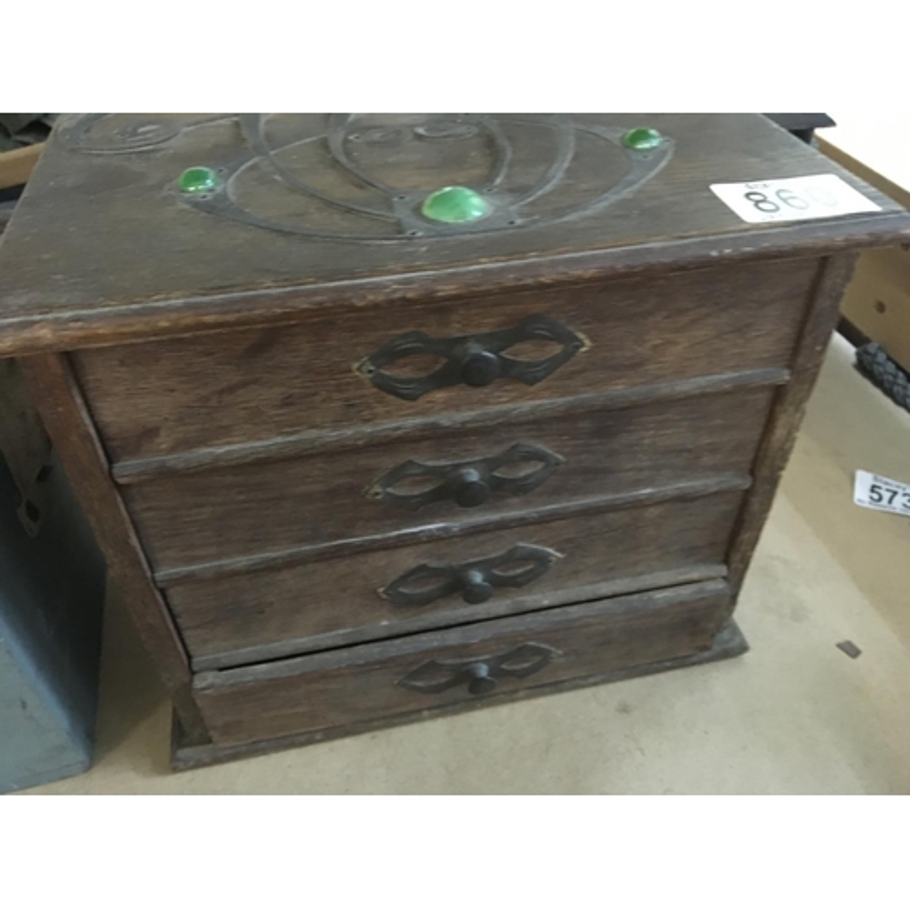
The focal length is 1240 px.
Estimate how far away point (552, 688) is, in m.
0.64
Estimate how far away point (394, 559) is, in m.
0.54
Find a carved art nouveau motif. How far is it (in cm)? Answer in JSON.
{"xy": [388, 168], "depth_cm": 50.0}
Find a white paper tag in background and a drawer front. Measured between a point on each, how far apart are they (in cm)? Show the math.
White paper tag in background: pixel (794, 199), depth ≈ 47.6 cm
Drawer front: pixel (444, 359), depth ≈ 46.4 cm
Offset in the image plane ≈ 14.8 cm
Depth offset = 47.6 - 46.4 = 1.2 cm
Total distance = √(offset in the image plane² + depth offset²) = √(14.8² + 1.2²) = 14.8 cm
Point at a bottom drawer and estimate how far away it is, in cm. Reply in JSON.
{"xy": [457, 665], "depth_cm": 59.1}
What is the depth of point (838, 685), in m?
0.64
